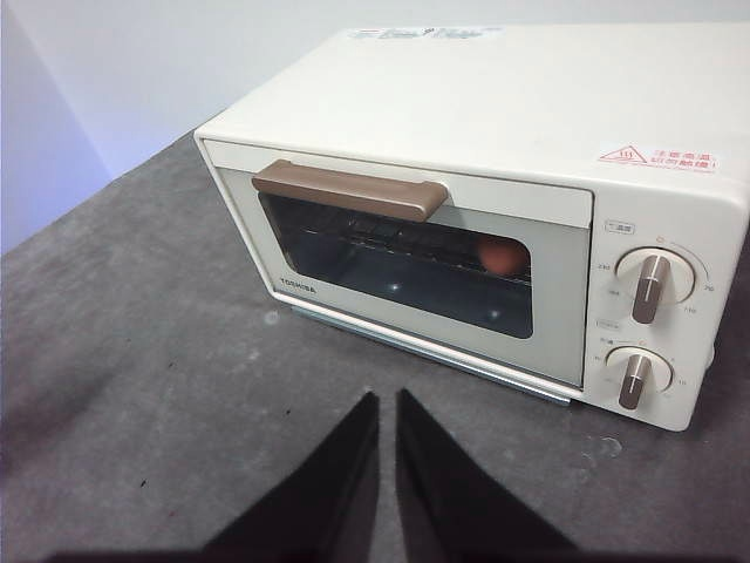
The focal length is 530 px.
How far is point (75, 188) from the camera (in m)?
1.29
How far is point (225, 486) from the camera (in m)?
0.40
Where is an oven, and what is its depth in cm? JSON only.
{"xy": [492, 104], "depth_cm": 33.5}
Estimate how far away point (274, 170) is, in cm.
36.7
